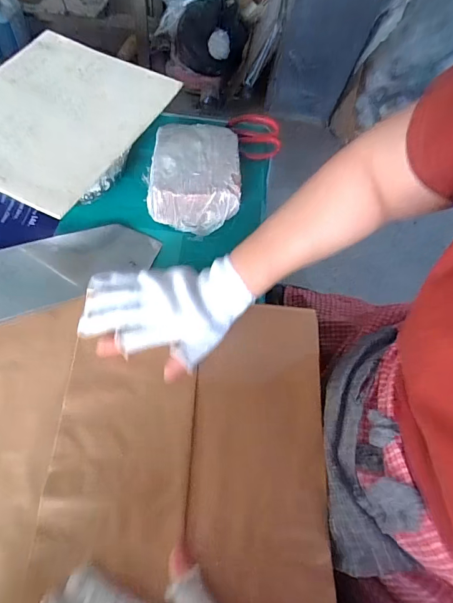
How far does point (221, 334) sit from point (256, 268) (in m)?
0.082

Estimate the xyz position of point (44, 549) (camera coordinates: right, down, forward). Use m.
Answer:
(-0.163, 0.222, 0.312)

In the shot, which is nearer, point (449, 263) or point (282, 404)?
point (449, 263)

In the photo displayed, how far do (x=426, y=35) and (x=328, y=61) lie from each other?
0.291m

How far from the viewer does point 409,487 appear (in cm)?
28.3

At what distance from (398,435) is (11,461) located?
35.6 centimetres

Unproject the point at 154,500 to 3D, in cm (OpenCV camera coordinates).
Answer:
(-7.0, 19.1, 34.3)

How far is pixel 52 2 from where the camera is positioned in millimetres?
1731

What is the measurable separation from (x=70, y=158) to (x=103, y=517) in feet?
1.327

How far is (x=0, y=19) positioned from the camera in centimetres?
163.8

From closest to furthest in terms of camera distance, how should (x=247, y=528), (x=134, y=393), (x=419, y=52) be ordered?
(x=247, y=528), (x=134, y=393), (x=419, y=52)

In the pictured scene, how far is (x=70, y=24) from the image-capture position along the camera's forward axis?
6.103ft

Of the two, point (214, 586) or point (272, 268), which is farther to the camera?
point (272, 268)

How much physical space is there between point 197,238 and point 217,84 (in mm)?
1428

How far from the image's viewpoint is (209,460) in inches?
14.68

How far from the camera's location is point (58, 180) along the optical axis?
1.410 ft

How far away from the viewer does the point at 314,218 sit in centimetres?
39.9

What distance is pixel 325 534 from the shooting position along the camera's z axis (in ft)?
1.173

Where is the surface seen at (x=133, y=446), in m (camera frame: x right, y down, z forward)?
(-0.095, 0.148, 0.365)

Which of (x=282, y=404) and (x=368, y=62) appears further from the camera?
(x=368, y=62)

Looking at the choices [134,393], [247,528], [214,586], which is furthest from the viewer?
[134,393]

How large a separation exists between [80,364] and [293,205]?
0.943ft

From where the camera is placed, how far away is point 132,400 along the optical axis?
386 millimetres
